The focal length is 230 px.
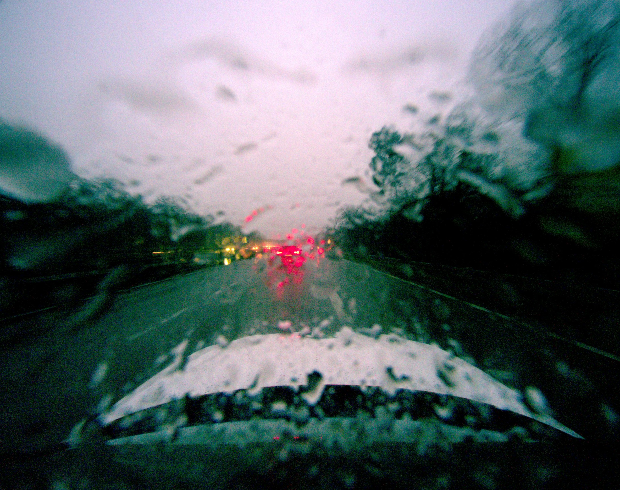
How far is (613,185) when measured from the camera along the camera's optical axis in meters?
5.05

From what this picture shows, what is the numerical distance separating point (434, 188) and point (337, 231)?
85.1ft

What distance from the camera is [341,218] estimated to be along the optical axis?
50018mm

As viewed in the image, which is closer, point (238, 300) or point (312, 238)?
point (238, 300)

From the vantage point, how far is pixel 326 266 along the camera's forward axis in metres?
50.5

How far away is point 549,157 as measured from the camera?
17.7 ft

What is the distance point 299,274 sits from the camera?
633 inches

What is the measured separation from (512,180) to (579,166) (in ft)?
3.71

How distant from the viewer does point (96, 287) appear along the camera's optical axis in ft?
27.1

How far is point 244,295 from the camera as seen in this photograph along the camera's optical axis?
718cm

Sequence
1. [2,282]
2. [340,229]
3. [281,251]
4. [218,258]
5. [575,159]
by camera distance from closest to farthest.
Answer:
[575,159] → [2,282] → [281,251] → [218,258] → [340,229]

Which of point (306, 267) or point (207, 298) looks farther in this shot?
point (306, 267)

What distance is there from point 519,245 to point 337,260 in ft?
146

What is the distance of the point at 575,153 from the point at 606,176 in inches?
31.7

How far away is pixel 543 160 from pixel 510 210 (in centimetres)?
124

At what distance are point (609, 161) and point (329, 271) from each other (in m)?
46.0

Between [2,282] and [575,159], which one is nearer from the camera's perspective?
[575,159]

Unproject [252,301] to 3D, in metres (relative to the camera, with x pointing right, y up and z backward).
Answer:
(-1.71, -1.59, -6.46)

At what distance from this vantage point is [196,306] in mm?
6058

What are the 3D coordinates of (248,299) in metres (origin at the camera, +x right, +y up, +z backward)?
(-1.92, -1.61, -6.78)

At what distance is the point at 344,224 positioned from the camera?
50149 millimetres

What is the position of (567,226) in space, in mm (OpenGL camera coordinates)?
(5682, 371, -5209)

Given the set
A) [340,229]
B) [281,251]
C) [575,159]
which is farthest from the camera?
[340,229]
